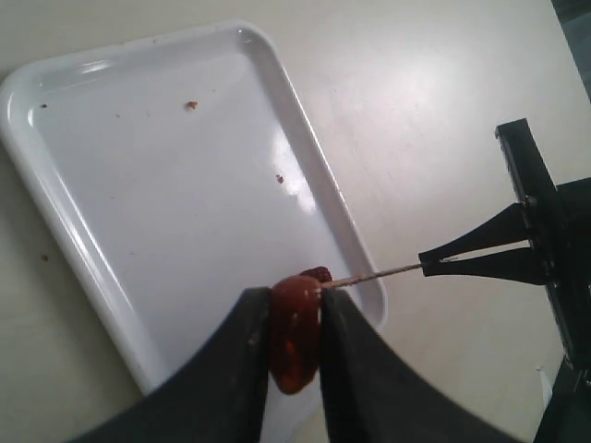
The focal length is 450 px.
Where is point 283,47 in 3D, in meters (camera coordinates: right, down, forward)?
(-0.009, -0.120, 0.357)

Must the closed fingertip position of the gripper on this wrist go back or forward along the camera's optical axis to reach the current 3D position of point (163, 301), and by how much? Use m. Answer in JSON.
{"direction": "forward", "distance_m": 0.141}

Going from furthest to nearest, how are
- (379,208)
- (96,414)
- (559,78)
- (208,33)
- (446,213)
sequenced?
(559,78) → (446,213) → (379,208) → (208,33) → (96,414)

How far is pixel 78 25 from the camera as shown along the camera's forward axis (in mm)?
258

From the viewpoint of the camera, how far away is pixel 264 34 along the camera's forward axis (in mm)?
334

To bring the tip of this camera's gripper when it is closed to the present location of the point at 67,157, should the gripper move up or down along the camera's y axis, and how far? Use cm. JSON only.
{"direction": "up", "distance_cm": 5.5}

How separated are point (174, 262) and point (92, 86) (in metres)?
0.11

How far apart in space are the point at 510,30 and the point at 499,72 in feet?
0.31

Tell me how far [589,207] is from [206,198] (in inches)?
8.54

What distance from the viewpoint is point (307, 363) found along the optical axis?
104 millimetres

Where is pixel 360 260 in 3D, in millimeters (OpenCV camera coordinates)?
(54, 48, 366)

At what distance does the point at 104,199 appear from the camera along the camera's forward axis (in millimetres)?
249

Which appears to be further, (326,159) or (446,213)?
(446,213)

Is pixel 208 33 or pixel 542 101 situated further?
pixel 542 101

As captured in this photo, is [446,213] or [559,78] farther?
[559,78]

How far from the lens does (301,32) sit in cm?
37.4

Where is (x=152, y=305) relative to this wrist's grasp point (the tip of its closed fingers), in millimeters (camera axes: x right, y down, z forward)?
(-81, 27, 136)

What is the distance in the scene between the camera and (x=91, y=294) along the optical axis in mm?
234

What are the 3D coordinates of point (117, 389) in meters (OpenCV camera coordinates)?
(-0.091, 0.098, 0.238)

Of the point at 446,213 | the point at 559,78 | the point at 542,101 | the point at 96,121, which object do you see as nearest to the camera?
the point at 96,121

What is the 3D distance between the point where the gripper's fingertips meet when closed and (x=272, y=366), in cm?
1.7

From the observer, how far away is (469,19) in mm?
571

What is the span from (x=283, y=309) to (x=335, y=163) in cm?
27.5

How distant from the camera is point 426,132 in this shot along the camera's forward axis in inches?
18.32

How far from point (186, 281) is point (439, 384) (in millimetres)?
263

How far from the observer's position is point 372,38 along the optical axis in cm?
43.5

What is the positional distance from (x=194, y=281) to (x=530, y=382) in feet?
1.40
